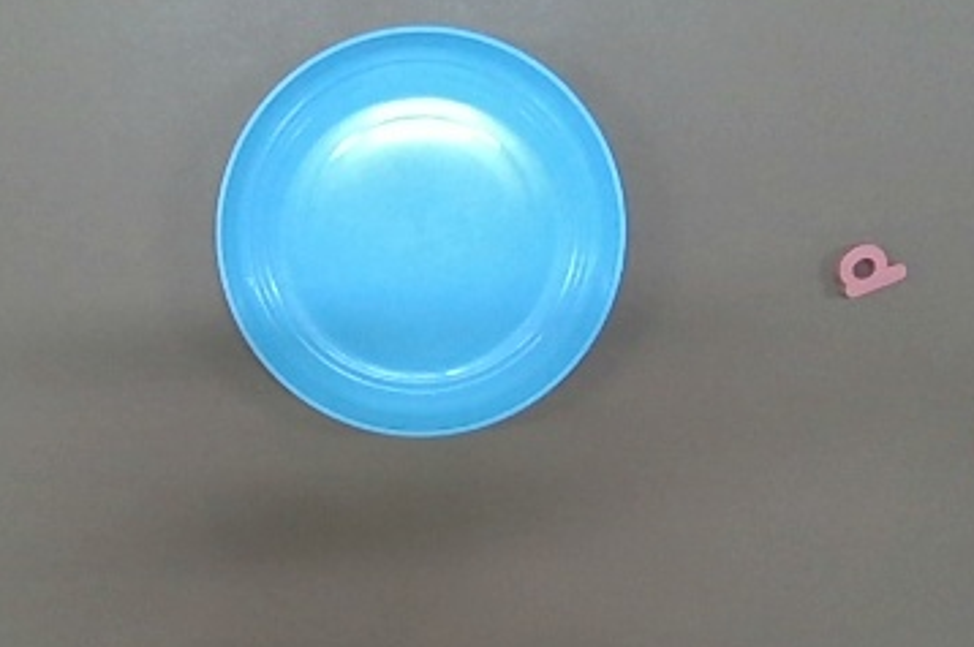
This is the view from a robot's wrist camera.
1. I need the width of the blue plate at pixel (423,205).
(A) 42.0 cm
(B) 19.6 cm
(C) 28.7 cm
B
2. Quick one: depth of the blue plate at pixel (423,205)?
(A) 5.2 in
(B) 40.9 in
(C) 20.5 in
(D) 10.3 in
C
